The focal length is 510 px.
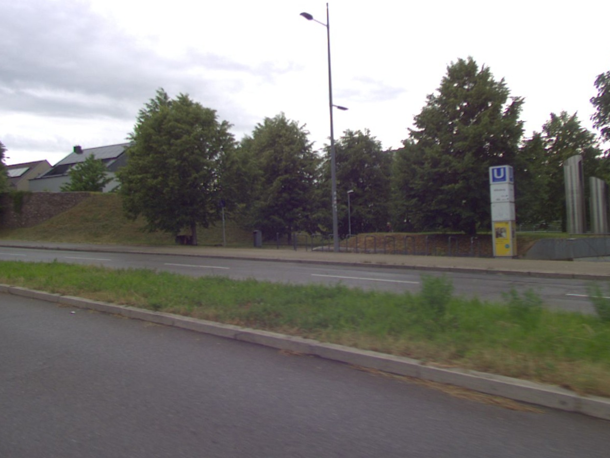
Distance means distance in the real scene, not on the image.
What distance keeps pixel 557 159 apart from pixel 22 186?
6354 centimetres

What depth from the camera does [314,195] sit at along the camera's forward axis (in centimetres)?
3319

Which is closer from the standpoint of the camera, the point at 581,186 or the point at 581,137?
the point at 581,186

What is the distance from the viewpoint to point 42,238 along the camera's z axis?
118 ft

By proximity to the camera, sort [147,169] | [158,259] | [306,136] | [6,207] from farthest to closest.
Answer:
[6,207] → [306,136] → [147,169] → [158,259]

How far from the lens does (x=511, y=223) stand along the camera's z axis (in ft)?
68.9

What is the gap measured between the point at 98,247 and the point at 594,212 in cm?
3223

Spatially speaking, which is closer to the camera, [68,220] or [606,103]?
[606,103]

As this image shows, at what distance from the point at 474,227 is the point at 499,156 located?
4106mm

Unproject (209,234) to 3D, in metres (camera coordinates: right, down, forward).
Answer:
(-7.11, 0.40, 38.31)

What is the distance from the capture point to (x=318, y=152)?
41.2 meters

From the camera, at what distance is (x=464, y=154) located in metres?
23.8

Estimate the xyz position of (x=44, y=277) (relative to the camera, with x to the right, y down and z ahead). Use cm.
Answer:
(-593, 107, 1171)

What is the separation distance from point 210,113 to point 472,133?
1539 centimetres

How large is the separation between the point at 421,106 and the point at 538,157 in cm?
578

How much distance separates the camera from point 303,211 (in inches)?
1351

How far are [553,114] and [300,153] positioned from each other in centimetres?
1871

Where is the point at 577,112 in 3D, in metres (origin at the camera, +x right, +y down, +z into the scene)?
(19.50, -8.10, 36.75)

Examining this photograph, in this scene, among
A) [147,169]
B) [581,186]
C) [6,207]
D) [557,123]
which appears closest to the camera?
[147,169]

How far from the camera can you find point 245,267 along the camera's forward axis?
16.8 m

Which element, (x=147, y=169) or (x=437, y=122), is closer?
(x=437, y=122)

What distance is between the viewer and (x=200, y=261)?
793 inches

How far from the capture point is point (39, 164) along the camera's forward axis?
233ft
